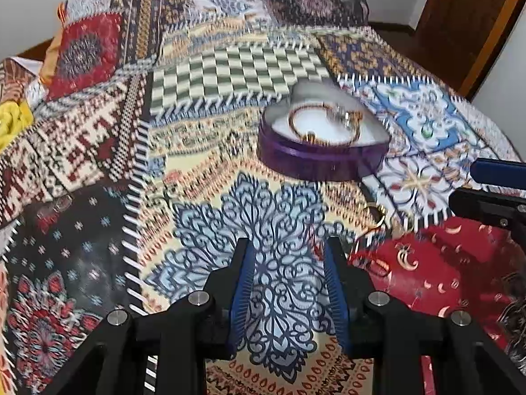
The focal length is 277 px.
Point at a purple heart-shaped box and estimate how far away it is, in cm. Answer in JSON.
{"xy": [322, 153], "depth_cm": 18.6}
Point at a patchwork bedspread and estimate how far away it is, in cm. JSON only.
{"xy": [119, 138], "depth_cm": 21.5}
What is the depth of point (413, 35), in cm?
195.7
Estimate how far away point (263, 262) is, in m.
0.17
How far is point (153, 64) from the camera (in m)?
0.39
